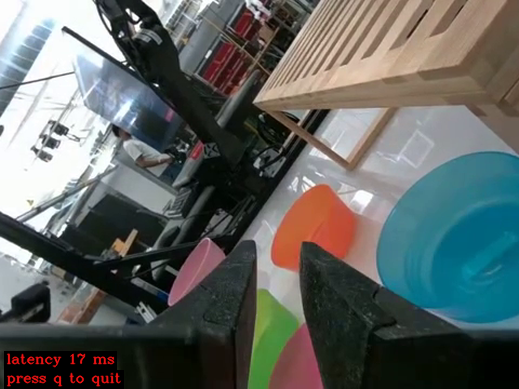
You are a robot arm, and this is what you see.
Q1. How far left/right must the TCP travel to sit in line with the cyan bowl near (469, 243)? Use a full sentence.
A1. The horizontal offset in the image from the tool tip to the cyan bowl near (469, 243) is 160 millimetres right.

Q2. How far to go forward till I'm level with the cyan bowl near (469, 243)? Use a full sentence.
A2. Along the tool axis, the cyan bowl near (469, 243) sits beyond the tool tip by 143 millimetres.

